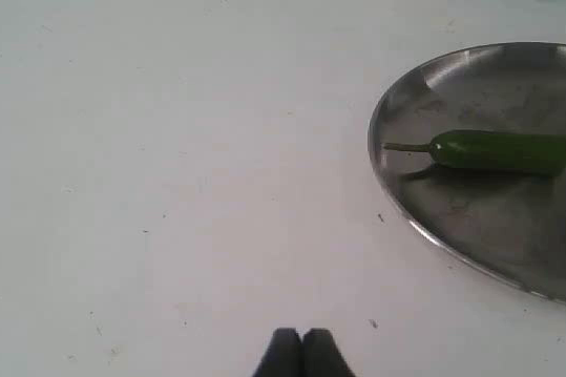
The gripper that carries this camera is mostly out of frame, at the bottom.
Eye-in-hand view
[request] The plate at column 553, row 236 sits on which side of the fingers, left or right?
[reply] Right.
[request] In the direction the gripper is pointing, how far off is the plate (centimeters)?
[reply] Around 17.3 centimetres.
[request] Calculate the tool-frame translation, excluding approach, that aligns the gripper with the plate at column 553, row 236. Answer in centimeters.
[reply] 14.5 centimetres right; 3.6 centimetres down.
